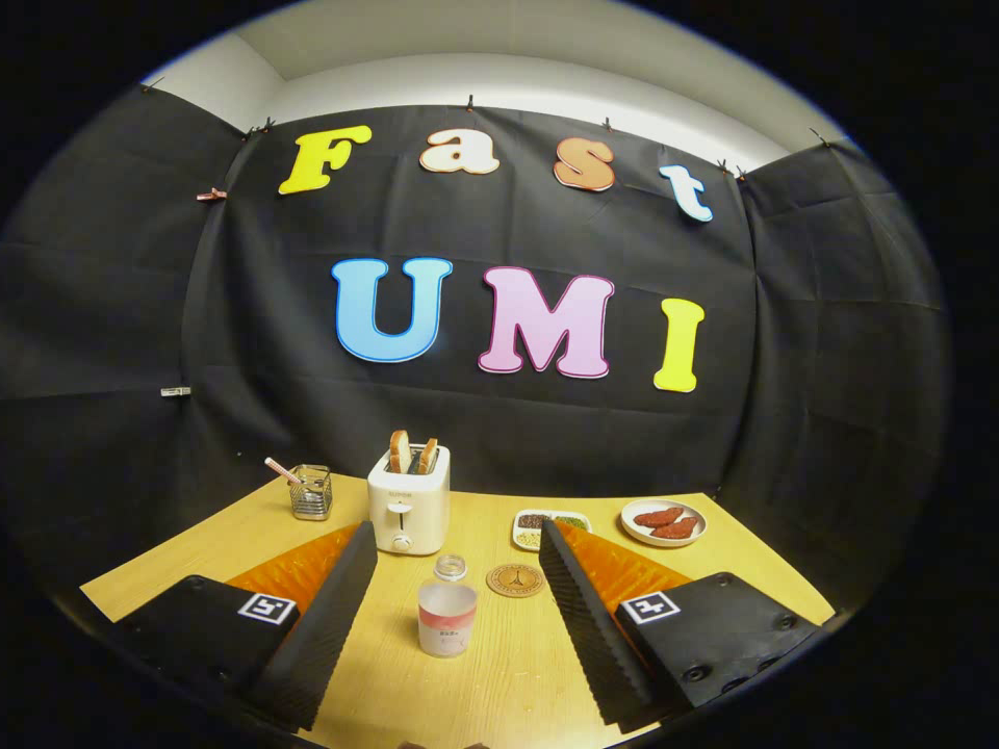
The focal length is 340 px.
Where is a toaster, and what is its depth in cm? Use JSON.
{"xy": [408, 495], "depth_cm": 49.5}
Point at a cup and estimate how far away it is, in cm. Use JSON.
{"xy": [444, 596], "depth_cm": 26.7}
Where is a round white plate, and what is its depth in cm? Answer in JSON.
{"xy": [648, 506], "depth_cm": 67.6}
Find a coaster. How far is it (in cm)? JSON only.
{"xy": [514, 580], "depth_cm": 45.8}
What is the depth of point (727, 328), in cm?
86.3
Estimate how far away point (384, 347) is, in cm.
86.4
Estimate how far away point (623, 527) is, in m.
0.618
